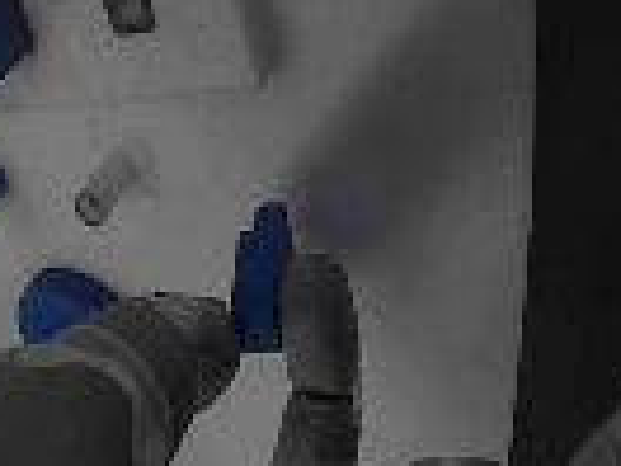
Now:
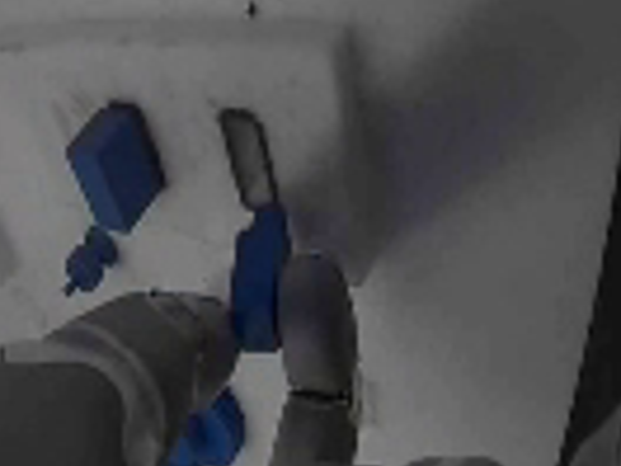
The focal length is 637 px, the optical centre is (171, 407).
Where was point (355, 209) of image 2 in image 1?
out of view
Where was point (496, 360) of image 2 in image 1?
[432, 157]
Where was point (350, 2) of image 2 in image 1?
out of view
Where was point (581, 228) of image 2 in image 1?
out of view
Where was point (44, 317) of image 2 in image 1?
out of view
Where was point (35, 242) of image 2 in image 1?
out of view
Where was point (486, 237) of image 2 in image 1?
out of view
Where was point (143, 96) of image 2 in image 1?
out of view
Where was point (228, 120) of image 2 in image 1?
out of view
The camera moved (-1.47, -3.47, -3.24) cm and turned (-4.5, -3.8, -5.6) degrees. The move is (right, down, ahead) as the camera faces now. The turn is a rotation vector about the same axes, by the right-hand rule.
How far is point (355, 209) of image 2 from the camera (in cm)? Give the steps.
In image 1: out of view, so can't triangulate
Estimated depth ≈ 13.2 cm
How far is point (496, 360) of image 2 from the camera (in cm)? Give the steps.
In image 1: (432, 157)
Lens distortion: too large to triangulate
Estimated depth ≈ 14.4 cm
